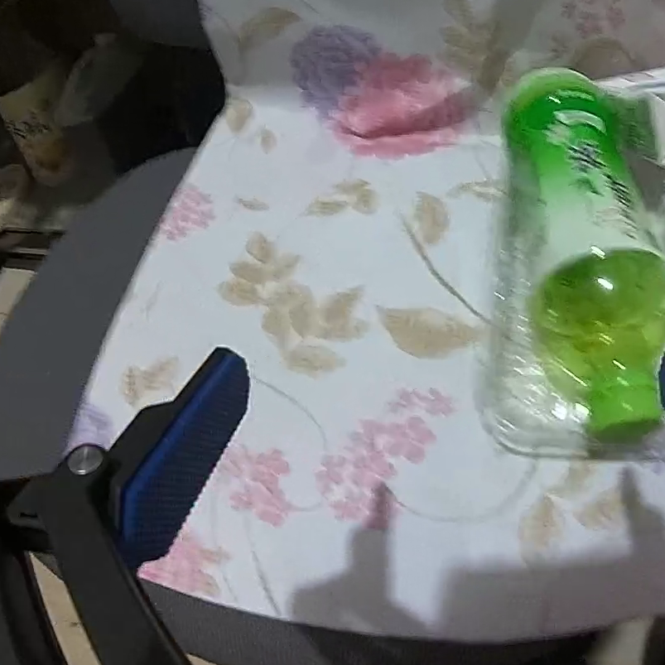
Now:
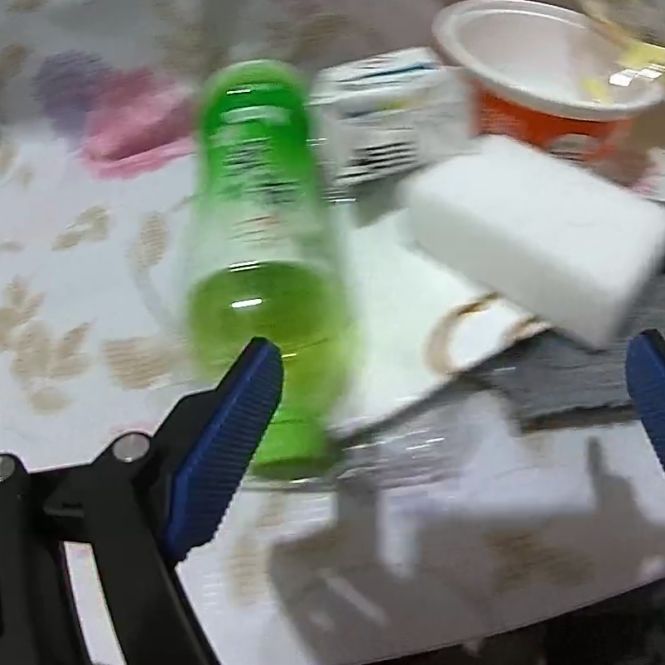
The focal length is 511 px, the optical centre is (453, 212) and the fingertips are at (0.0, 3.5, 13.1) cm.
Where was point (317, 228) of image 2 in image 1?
[649, 226]
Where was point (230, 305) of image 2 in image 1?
[586, 286]
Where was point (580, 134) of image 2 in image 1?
out of view
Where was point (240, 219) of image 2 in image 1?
[601, 208]
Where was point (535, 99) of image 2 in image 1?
out of view
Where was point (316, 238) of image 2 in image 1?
[651, 235]
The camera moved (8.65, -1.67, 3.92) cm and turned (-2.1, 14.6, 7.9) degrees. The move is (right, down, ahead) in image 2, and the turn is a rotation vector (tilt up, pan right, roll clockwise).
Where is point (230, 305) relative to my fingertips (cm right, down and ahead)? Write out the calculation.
Same point in image 1: (586, 286)
Lens distortion: too large to triangulate
Estimated depth ≈ 16.4 cm
Right of the camera ≈ -7.8 cm
Down from the camera ≈ 3.2 cm
From the fingertips = (right, down, depth) - fingertips = (-7.8, 3.2, 16.4) - (0.0, 3.5, 13.1) = (-7.8, -0.3, 3.3) cm
Would the fingertips close on that exact spot? no
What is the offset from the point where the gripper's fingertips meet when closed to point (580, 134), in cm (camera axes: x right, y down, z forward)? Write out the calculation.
Same point in image 1: out of view, so can't triangulate
Estimated depth ≈ 27.6 cm
Right of the camera ≈ 7.0 cm
Down from the camera ≈ -4.3 cm
From the fingertips = (right, down, depth) - fingertips = (7.0, -4.3, 27.6) - (0.0, 3.5, 13.1) = (7.0, -7.8, 14.5) cm
Would the fingertips close on that exact spot? no
